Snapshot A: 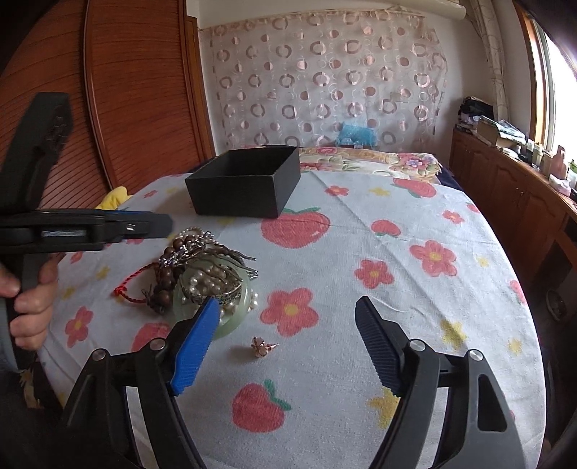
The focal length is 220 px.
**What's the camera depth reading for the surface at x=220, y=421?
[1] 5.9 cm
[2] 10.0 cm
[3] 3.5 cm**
[2] 10.0 cm

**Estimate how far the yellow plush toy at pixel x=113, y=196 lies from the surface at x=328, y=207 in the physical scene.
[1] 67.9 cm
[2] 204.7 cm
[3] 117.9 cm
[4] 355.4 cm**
[1] 67.9 cm

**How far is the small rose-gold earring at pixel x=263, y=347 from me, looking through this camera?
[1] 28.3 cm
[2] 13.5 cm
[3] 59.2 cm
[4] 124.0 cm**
[2] 13.5 cm

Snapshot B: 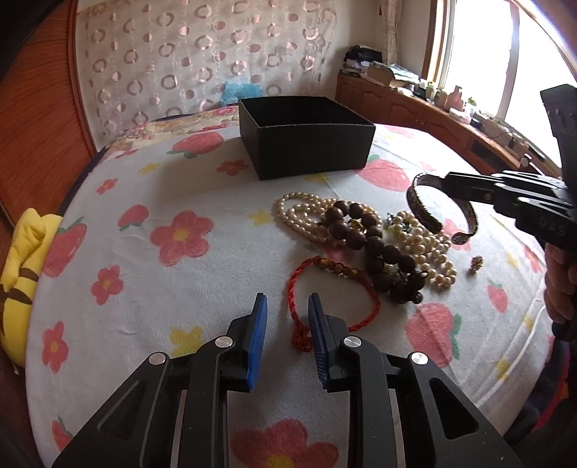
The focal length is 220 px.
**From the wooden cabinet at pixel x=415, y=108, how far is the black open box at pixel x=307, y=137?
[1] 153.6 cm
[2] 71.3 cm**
[1] 153.6 cm

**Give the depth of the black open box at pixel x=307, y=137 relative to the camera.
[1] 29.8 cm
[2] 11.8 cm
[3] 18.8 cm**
[3] 18.8 cm

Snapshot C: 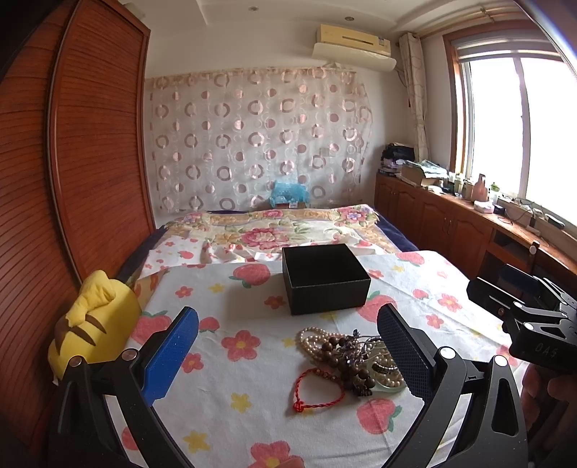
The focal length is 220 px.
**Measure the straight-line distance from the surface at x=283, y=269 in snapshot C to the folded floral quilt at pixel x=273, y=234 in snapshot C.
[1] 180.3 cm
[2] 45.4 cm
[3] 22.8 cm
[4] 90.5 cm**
[4] 90.5 cm

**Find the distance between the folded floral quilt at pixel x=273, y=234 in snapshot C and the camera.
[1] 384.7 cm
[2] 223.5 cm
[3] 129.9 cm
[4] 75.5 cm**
[3] 129.9 cm

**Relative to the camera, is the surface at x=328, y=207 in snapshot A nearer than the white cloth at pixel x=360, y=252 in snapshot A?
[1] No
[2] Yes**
[1] No

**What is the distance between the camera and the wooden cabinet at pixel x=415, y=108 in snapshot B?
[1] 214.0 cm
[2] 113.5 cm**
[2] 113.5 cm

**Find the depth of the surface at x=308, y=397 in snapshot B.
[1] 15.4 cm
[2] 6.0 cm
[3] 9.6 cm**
[3] 9.6 cm

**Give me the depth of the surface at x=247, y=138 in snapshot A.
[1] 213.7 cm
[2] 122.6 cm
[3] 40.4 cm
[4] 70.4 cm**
[1] 213.7 cm

